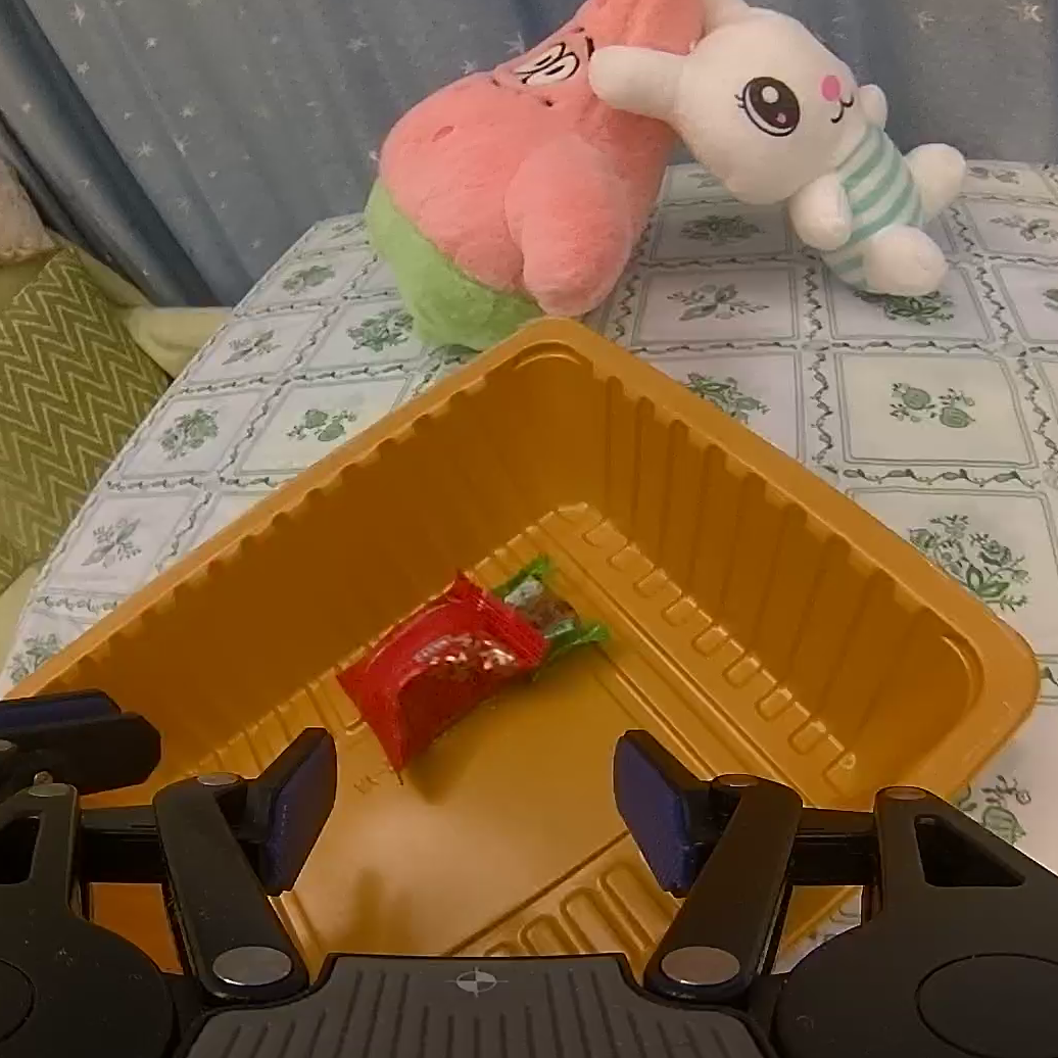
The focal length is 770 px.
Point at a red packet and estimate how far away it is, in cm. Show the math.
Pixel: (463, 646)
Edges: (366, 721), (513, 609)
Apparent size = √((513 - 366)² + (721 - 609)²) = 185 px
Physical size ≈ 6.1 cm
Depth = focal length · physical size / apparent size = 770 · 6.1 / 185 = 25.4 cm
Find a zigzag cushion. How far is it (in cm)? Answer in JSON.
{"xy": [19, 416], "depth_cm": 94.7}
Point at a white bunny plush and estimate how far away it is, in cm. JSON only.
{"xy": [769, 111], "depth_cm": 27.6}
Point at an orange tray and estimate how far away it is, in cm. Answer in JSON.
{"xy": [785, 641], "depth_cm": 22.0}
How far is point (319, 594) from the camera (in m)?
0.278
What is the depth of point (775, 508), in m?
0.201
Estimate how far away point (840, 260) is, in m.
0.325
